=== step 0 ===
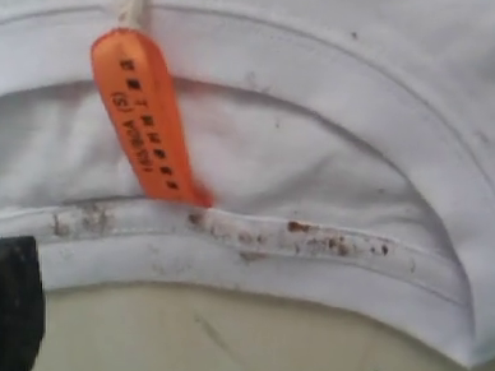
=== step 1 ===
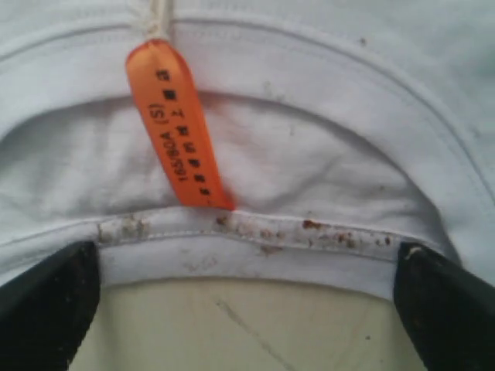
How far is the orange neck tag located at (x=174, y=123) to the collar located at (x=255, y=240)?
44 millimetres.

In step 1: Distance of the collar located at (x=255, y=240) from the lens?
115 millimetres.

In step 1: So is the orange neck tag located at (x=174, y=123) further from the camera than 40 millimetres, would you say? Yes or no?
Yes.

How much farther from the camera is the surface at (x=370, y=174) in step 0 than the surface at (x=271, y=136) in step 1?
54 millimetres.

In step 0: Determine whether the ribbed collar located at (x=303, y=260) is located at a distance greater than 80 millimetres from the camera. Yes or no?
Yes.

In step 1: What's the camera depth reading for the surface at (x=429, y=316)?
101 millimetres.

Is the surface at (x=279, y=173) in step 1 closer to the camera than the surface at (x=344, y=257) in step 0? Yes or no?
Yes.

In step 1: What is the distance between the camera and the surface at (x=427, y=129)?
105 millimetres.

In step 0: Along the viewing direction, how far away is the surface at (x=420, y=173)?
157 millimetres.

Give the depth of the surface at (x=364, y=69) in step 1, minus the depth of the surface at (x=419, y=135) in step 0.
-53 millimetres.

